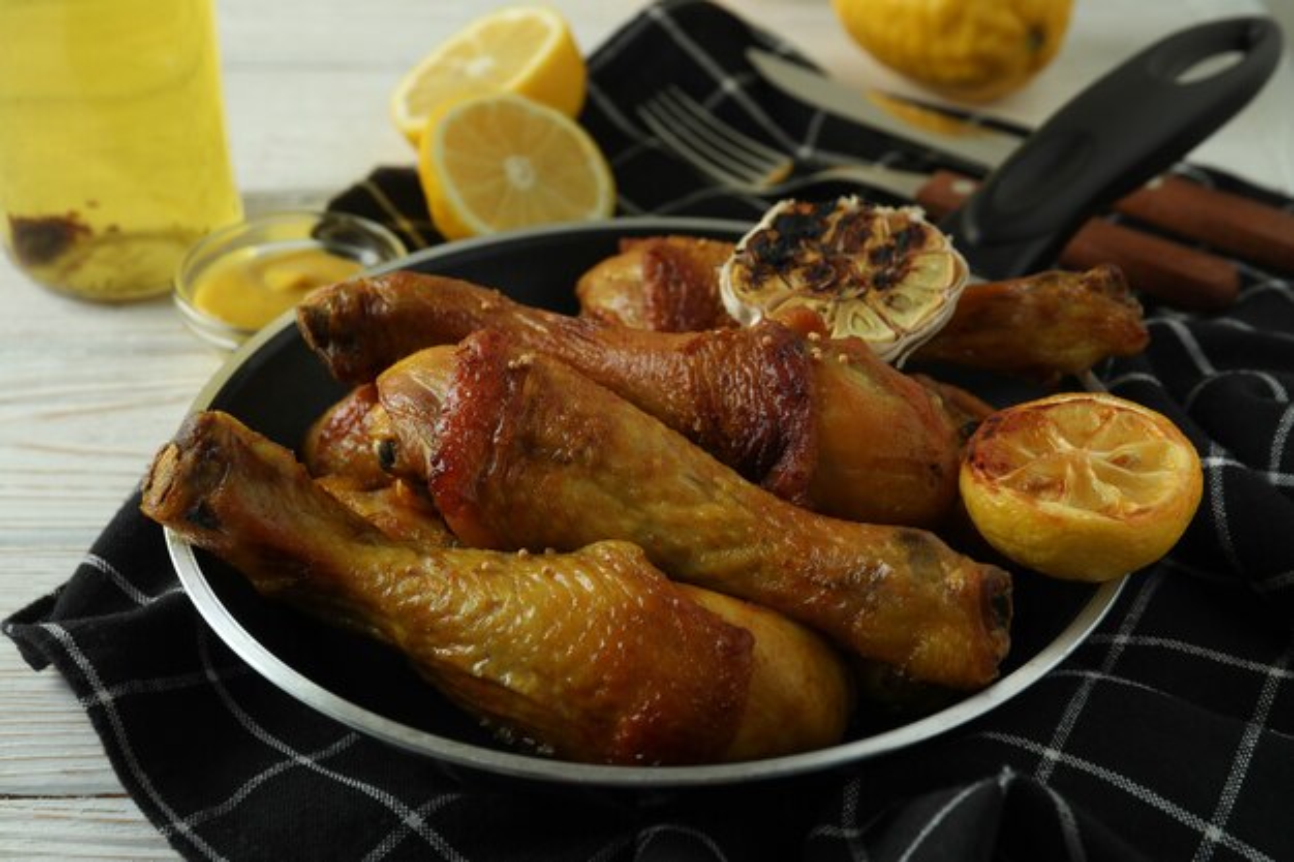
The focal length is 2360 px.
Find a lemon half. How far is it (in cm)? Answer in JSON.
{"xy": [1082, 484], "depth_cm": 48.0}
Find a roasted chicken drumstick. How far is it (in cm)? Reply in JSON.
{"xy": [515, 619], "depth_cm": 46.0}
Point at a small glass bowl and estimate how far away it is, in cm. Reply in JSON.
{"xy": [269, 242], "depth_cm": 66.0}
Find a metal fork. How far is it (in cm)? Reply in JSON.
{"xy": [749, 151], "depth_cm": 73.5}
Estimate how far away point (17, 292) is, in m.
0.67
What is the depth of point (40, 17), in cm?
60.8
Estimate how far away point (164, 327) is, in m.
0.65
